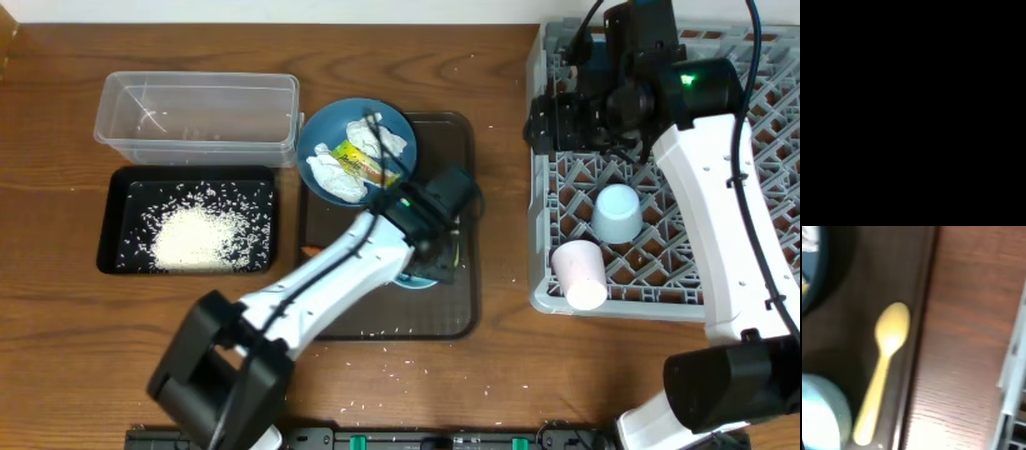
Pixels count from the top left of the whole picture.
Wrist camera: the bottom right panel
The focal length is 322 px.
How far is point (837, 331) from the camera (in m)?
0.357
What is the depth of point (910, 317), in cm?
33.3
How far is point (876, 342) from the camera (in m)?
0.346
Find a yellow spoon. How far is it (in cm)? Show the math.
Pixel: (883, 365)
Opposite edges: (863, 445), (899, 302)
Size in pixels = sqrt((899 - 863)^2 + (445 - 302)^2) = 147 px
Actual size ≈ 16.1 cm
Distance = focal length * actual size / size in pixels = 322 * 16.1 / 147 = 35.3 cm
